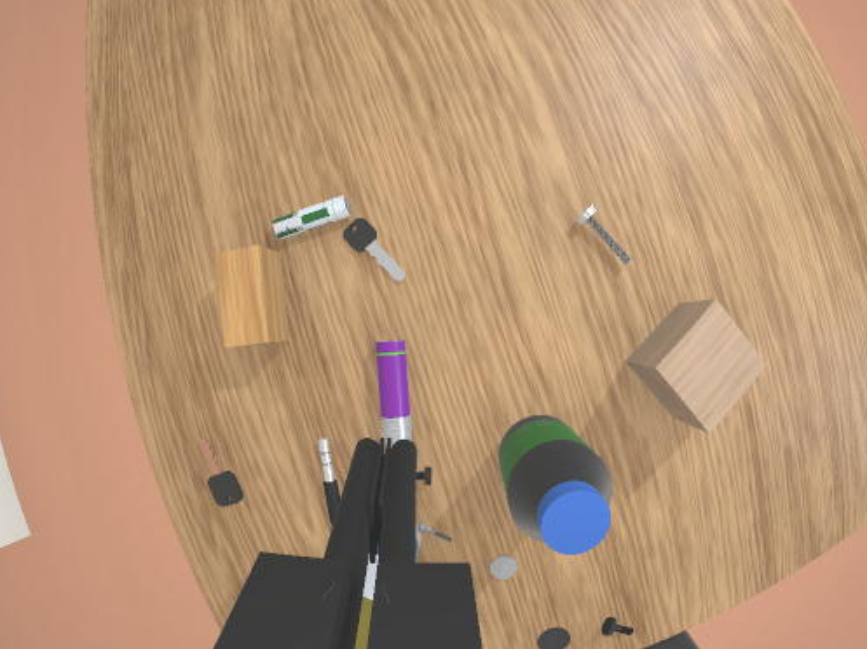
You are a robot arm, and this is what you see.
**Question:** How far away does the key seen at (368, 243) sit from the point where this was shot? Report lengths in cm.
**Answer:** 30.6

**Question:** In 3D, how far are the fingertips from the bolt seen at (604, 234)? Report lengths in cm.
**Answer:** 20.0

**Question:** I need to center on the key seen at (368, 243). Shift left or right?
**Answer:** left

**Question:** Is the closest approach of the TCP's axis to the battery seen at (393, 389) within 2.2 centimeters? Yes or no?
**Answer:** yes

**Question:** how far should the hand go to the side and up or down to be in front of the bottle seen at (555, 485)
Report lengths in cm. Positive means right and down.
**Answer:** (7.1, 2.5)

